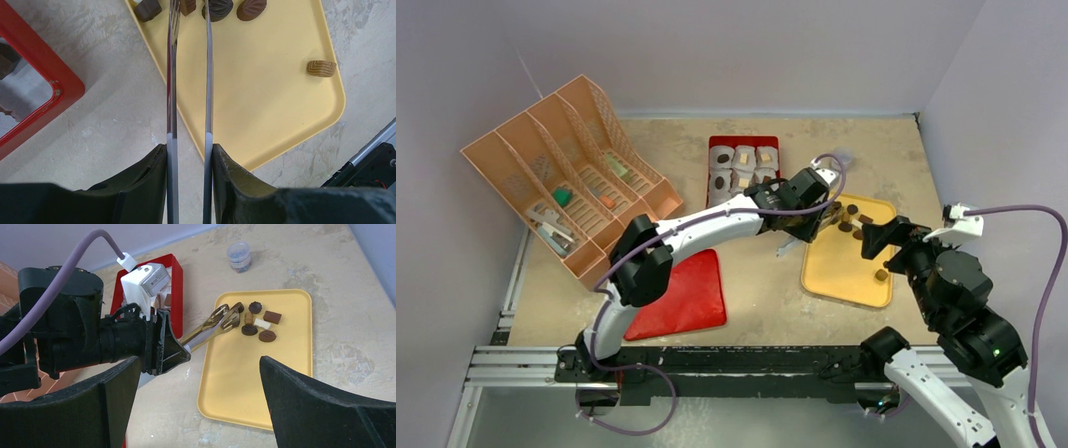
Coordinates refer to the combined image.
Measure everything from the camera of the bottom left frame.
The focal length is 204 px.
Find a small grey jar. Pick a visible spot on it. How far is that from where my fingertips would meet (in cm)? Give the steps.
Where the fingertips would meet: pixel (199, 360), depth ≈ 15.0 cm
Small grey jar: pixel (239, 257), depth ≈ 51.0 cm
Ahead = object depth − fingertip depth = 51.0 − 15.0 = 36.0 cm
Right of the fingertips ≈ 9.6 cm
Down from the fingertips ≈ -22.3 cm
Straight-line distance = √(ahead² + right² + down²) = √(36.0² + 9.6² + (-22.3)²) = 43.4 cm
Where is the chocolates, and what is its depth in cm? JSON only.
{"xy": [259, 324], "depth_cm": 44.6}
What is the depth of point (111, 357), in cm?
26.2
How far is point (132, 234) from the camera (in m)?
0.707
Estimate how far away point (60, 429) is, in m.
0.065
